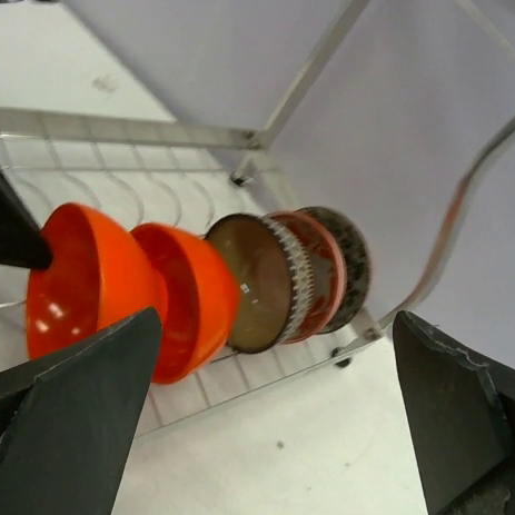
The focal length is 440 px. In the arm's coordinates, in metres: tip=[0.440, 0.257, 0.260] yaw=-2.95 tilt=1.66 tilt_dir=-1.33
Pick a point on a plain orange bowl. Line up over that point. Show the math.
Plain orange bowl: at (202, 289)
Going straight down, the gripper lands at: (103, 508)
Offset right in the image ≈ -0.001 m
Offset up in the image ≈ 0.089 m
Image right, in the arm's axes = (cos(yaw), sin(yaw)) = (cos(-2.95), sin(-2.95)) = (-0.982, -0.190)
Image up, in the arm's axes = (-sin(yaw), cos(yaw)) = (0.190, -0.982)
Move = offset right × image right + offset up × image up = -0.001 × (-0.982, -0.190) + 0.089 × (0.190, -0.982) = (0.018, -0.087) m
New position = tip + move = (0.440, 0.257) + (0.018, -0.087) = (0.458, 0.170) m
Distance to move = √(0.018² + (-0.087)²) = 0.089 m
Lined up before moving (within 0.02 m)? 0.089 ≥ 0.02, so no
